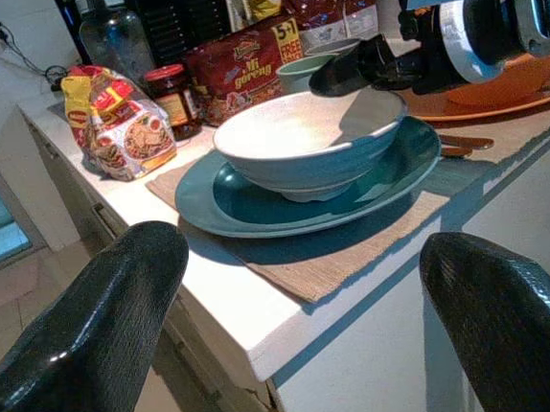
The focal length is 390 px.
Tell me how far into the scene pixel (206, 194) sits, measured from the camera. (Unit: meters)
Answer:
0.358 m
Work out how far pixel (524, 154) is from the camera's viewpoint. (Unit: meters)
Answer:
0.361 m
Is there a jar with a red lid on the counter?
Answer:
Yes, there is.
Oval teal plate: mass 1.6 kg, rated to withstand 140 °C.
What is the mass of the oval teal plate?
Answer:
1.6 kg
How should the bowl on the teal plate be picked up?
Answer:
Grip it gently by the rim and lift it straight up, keeping it level.
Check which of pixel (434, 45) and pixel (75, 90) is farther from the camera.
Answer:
pixel (75, 90)
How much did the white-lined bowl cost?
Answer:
The photo doesn't show its price, so I can't tell.
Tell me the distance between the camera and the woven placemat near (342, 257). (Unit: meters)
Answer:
0.270 m
